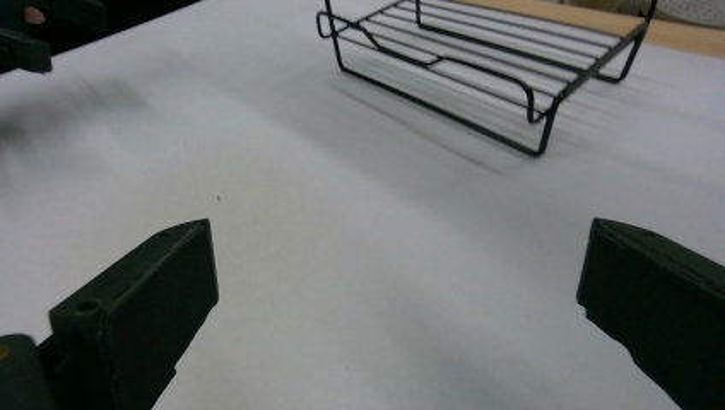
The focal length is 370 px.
depth of the spot at pixel (359, 210)
A) 8.6 inches
B) 4.8 inches
C) 2.7 inches
D) 1.5 inches
A) 8.6 inches
I'd like the distance from the camera to the spot at pixel (98, 253).
A) 8.7 inches
B) 1.9 inches
C) 3.2 inches
D) 5.3 inches
A) 8.7 inches
Compute the depth of the spot at pixel (347, 351) in camera coordinates.
A) 6.4 inches
B) 25.1 inches
C) 10.1 inches
D) 15.9 inches
A) 6.4 inches
I'm trying to tell which is farther from the camera, the spot at pixel (274, 323) or the spot at pixel (43, 93).
A) the spot at pixel (274, 323)
B) the spot at pixel (43, 93)
B) the spot at pixel (43, 93)
Is the spot at pixel (178, 134) more than 9 inches from where the picture was taken?
A) No
B) Yes
B) Yes
Let me know the depth of the spot at pixel (361, 164).
A) 4.8 inches
B) 19.5 inches
C) 9.7 inches
C) 9.7 inches
Please give distance of the spot at pixel (361, 164) from the spot at pixel (43, 93).
A) 15.1 inches
B) 61.2 inches
C) 7.5 inches
D) 30.4 inches
A) 15.1 inches
If you stretched a string from the spot at pixel (178, 134) straight to the spot at pixel (274, 323), how long would it be?
A) 8.0 inches
B) 49.0 inches
C) 26.8 inches
D) 14.6 inches
A) 8.0 inches
